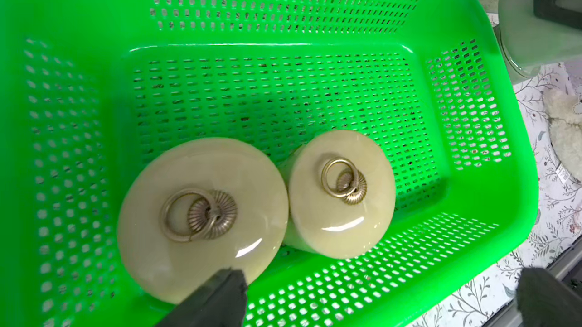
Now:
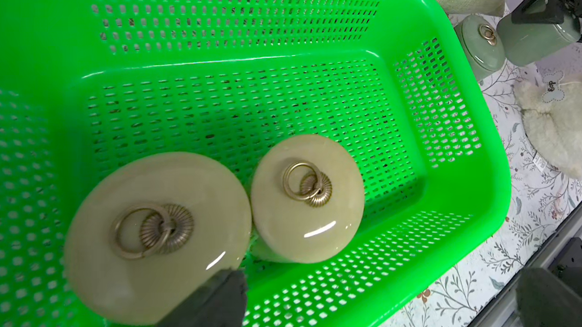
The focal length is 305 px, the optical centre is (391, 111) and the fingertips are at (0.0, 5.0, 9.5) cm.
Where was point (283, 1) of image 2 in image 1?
out of view
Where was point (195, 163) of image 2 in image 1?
[239, 150]
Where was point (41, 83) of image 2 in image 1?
[94, 54]
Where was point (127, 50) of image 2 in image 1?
[173, 26]
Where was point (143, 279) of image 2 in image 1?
[185, 260]
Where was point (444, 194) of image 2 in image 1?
[468, 198]
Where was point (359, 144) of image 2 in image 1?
[386, 139]
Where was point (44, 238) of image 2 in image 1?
[93, 207]
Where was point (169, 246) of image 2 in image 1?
[213, 232]
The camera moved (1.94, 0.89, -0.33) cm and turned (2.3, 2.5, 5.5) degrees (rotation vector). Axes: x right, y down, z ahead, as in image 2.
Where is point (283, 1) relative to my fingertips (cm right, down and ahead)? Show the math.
Same point in image 1: out of view, so can't triangulate
Depth by eye ~ 27.0 cm
Right of the camera ~ -9.5 cm
Down from the camera ~ -9.2 cm
Offset = (right, down, depth) - fingertips = (-9.5, -9.2, 27.0) - (0.0, 5.0, 9.5) = (-9.5, -14.2, 17.5) cm
Between the fingers? no
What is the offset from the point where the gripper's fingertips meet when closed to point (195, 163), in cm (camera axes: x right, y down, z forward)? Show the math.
Same point in image 1: (239, 150)
Lens distortion: small
Without the rotation = (239, 150) rotated by (-2.3, -2.5, -5.5) degrees = (226, 179)
Shift in x = 226 - 195 = 31 px
Pixels from centre = 226 - 391 = -165 px
Depth = (focal length * move right - pixels from centre * move ahead) / shift = (305 * 1.94 - (-165) * (-0.33)) / 31 = (591.7 - 54.45) / 31 = 537.25 / 31 = 17.3 cm
Right of the camera ~ -11.0 cm
Down from the camera ~ 2.7 cm
Offset = (right, down, depth) - fingertips = (-11.0, 2.7, 17.3) - (0.0, 5.0, 9.5) = (-11.0, -2.3, 7.8) cm
Between the fingers? no
